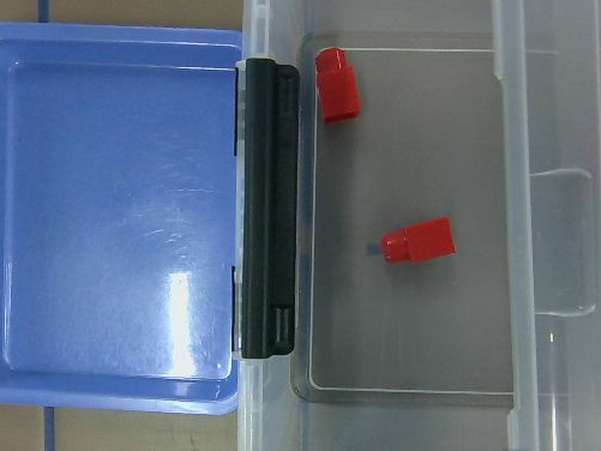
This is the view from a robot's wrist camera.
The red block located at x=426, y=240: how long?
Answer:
58 millimeters
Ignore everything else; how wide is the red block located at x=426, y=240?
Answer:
31 millimeters
